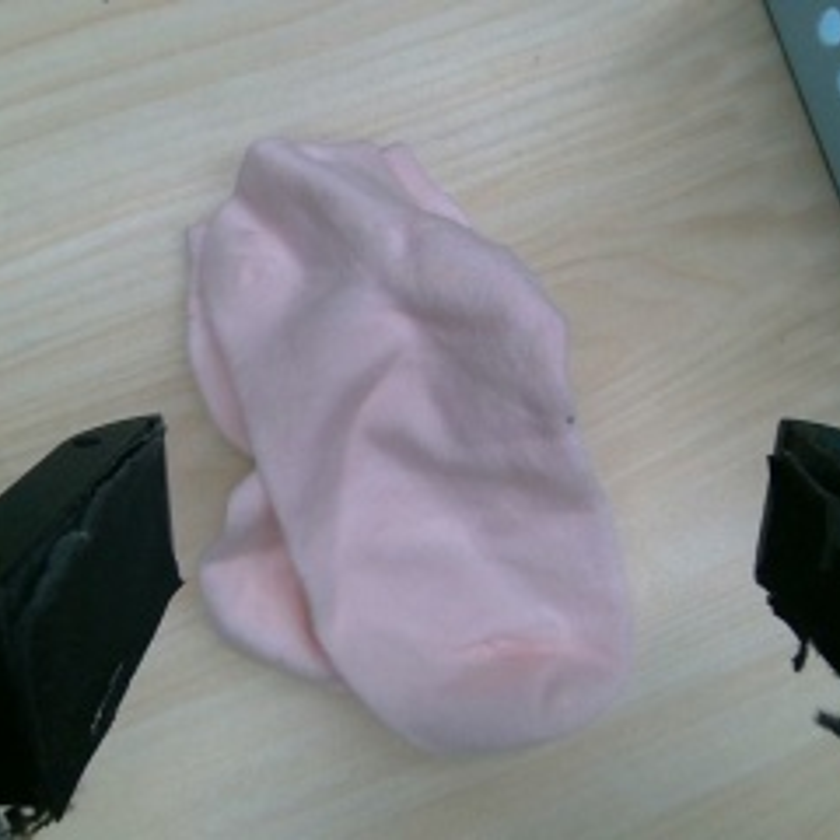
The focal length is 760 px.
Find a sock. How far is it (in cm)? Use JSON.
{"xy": [414, 488], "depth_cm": 19.0}
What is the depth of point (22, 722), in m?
0.07
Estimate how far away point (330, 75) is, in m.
0.21
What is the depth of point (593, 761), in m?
0.21
